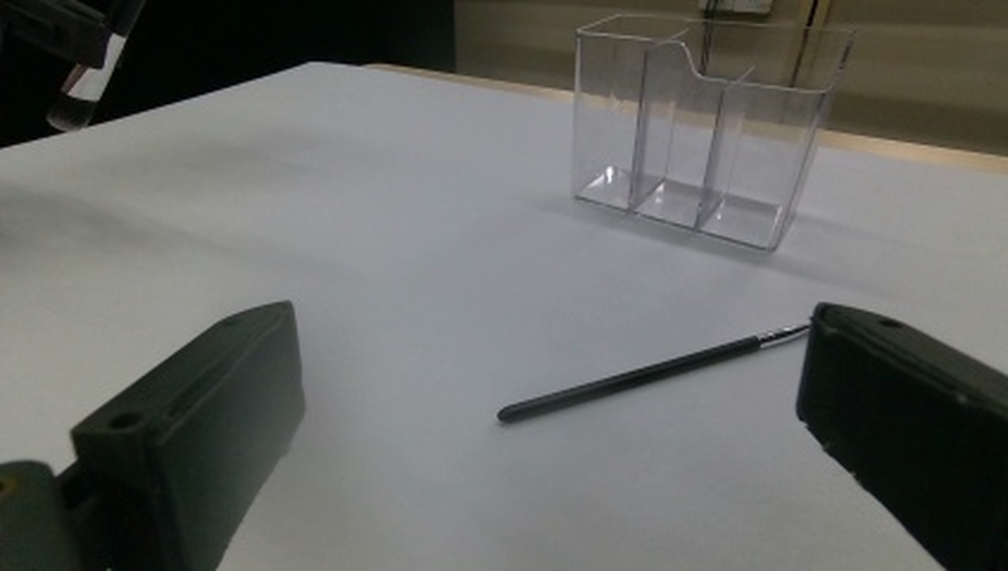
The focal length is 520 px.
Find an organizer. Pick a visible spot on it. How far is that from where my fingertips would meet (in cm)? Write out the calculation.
Where the fingertips would meet: pixel (544, 314), depth ≈ 11.2 cm
Organizer: pixel (704, 93), depth ≈ 25.3 cm
Forward = object depth - fingertip depth = 25.3 - 11.2 = 14.1 cm
Right of the fingertips ≈ 9.0 cm
Down from the fingertips ≈ -10.0 cm
Straight-line distance = √(forward² + right² + down²) = √(14.1² + 9.0² + (-10.0)²) = 19.5 cm
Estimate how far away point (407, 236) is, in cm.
30.7
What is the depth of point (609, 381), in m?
0.203
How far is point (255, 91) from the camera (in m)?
0.567
